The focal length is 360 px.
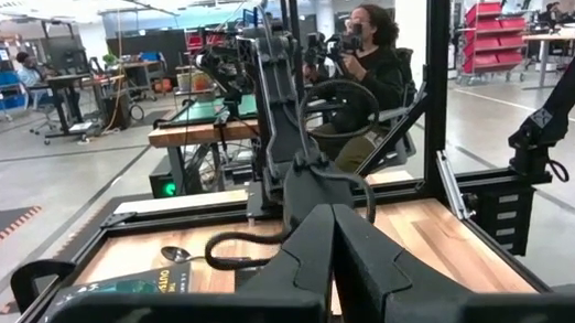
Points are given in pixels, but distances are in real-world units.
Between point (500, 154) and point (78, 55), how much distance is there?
5327mm

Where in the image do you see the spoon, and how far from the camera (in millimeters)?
(176, 252), 675 millimeters

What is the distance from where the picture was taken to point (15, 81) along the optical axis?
5.241 metres

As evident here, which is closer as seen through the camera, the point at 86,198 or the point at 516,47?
the point at 86,198

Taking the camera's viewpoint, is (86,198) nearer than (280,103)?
No

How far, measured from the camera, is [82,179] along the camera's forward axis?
3635 mm

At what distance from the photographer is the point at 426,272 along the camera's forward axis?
0.064 meters

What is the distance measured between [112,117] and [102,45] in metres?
1.001

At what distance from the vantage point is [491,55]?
525.8 centimetres

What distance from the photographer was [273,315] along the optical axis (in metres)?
0.035

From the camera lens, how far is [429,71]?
2.286 ft

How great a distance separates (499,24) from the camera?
5.084 metres

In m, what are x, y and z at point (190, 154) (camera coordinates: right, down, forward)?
(-0.569, -0.039, 2.118)

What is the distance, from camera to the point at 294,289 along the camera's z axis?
5.9cm

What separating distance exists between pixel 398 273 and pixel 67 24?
602.3 centimetres

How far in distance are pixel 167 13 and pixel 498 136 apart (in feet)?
14.289

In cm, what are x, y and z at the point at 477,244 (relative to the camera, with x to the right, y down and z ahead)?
(32.8, 14.3, 60.0)

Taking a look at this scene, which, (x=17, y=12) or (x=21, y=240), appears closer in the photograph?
(x=21, y=240)
